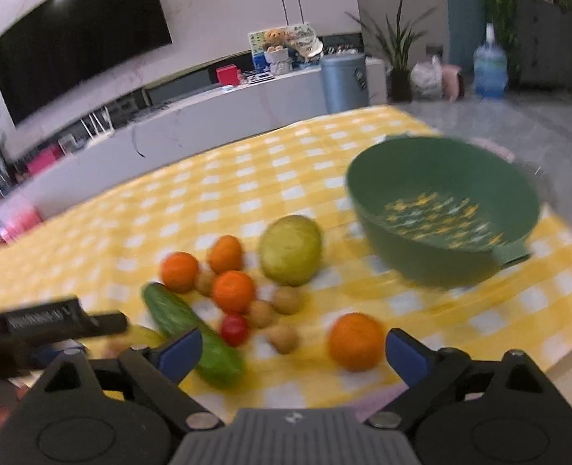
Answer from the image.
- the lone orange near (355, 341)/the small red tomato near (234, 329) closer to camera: the lone orange
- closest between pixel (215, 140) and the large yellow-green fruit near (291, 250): the large yellow-green fruit near (291, 250)
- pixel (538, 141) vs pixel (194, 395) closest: pixel (194, 395)
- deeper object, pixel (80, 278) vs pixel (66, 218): pixel (66, 218)
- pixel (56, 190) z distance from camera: 1.548 m
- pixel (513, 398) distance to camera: 0.051 m
